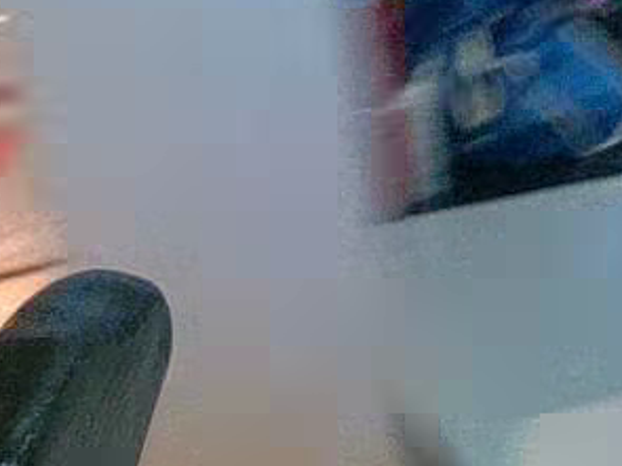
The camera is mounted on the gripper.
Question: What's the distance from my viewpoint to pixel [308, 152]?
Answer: Approximately 232 millimeters.

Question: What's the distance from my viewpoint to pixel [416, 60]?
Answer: Approximately 871 millimeters.

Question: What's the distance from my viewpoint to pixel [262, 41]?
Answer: Approximately 222 millimeters.

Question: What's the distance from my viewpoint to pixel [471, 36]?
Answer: Approximately 868 millimeters.

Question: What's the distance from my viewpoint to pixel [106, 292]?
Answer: Approximately 89 millimeters.

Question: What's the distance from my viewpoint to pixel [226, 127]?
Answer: Approximately 227 millimeters.

